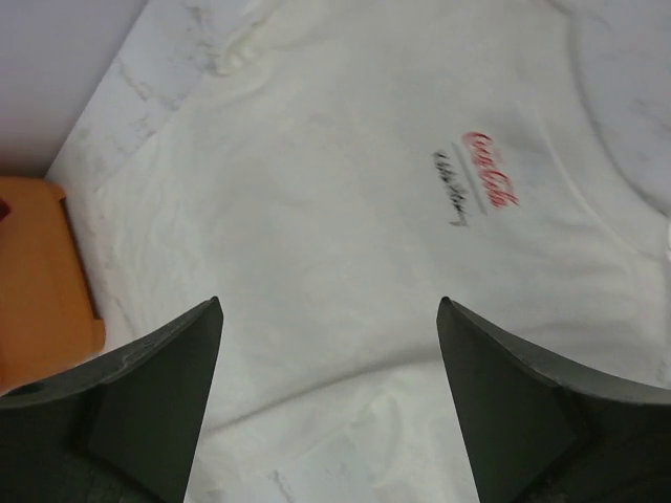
how far is the white cloth at (289,198) away from the gripper tips
In cm, please.
Answer:
~28.8 cm
